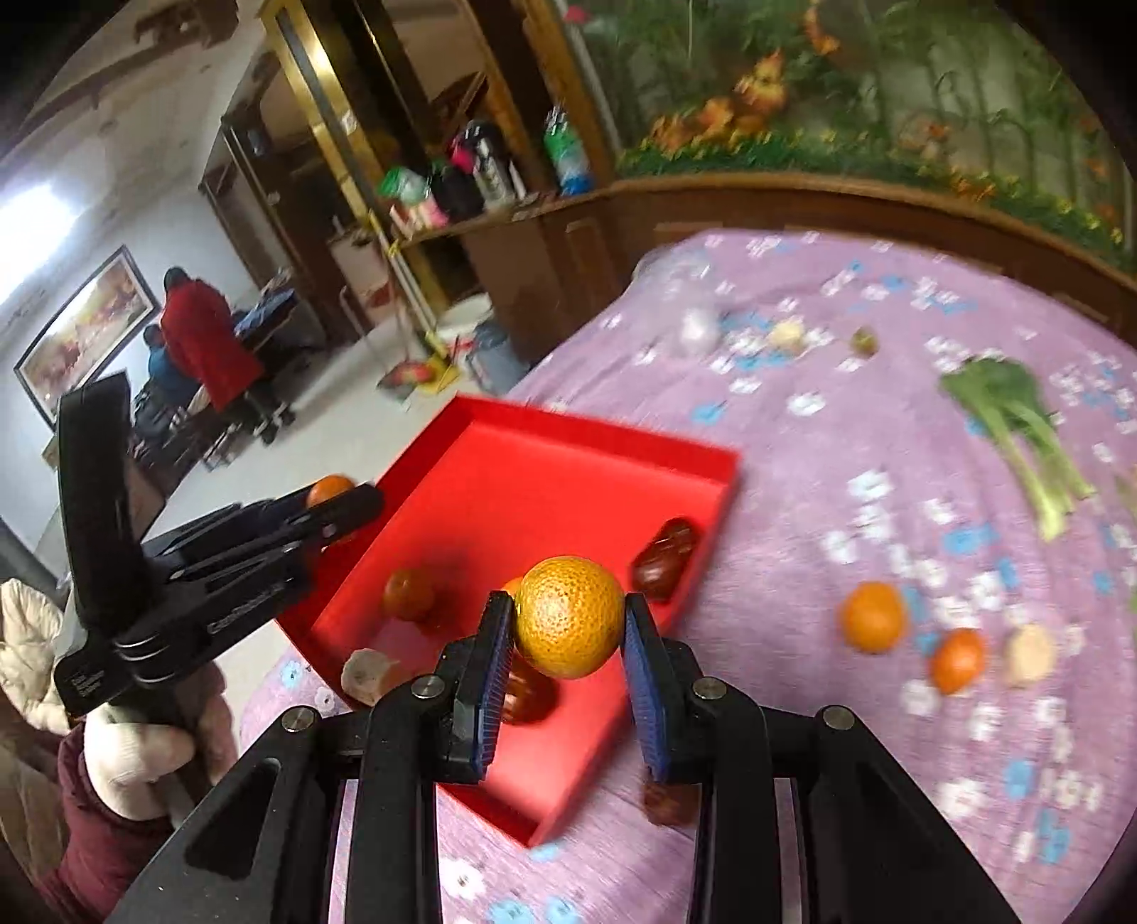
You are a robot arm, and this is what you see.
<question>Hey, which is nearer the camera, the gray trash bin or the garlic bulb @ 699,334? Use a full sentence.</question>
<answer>Of the gray trash bin and the garlic bulb @ 699,334, the camera is closer to the garlic bulb.</answer>
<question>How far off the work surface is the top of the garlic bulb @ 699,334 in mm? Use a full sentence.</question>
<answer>The top of the garlic bulb @ 699,334 is 36 millimetres above the work surface.</answer>
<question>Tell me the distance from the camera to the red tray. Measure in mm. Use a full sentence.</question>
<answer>Looking through the camera, the red tray is about 317 millimetres away.</answer>
